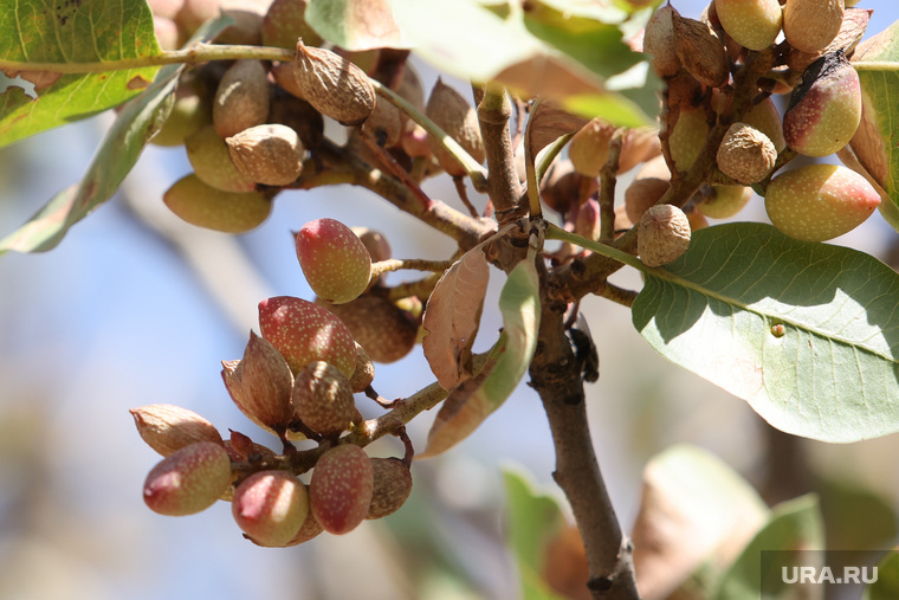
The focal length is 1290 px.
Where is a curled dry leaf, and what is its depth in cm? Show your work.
Position in the image: (454, 317)
Edges: (440, 385), (473, 249)
Span in pixels = sqrt((473 - 440)^2 + (385 - 249)^2) = 140 px
Physical span ≈ 2.4 cm
Depth = focal length * physical span / span in pixels = 1290 * 2.4 / 140 = 22.1 cm
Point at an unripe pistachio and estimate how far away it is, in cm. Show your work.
Position in the image: (820, 201)
Edges: (765, 205), (879, 197)
Span in pixels = sqrt((879 - 765)^2 + (205 - 197)^2) = 114 px
Physical span ≈ 2.0 cm
Depth = focal length * physical span / span in pixels = 1290 * 2.0 / 114 = 22.6 cm
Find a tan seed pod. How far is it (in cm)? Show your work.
Position in the image: (453, 127)
Edges: (439, 78), (464, 174)
Span in pixels = sqrt((464 - 439)^2 + (174 - 78)^2) = 99 px
Physical span ≈ 2.0 cm
Depth = focal length * physical span / span in pixels = 1290 * 2.0 / 99 = 26.1 cm
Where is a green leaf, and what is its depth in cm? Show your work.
Position in the image: (497, 365)
Edges: (435, 455), (535, 268)
Span in pixels = sqrt((535 - 435)^2 + (455 - 268)^2) = 212 px
Physical span ≈ 3.2 cm
Depth = focal length * physical span / span in pixels = 1290 * 3.2 / 212 = 19.5 cm
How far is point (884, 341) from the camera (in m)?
0.225
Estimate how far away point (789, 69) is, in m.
0.233
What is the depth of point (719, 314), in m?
0.230
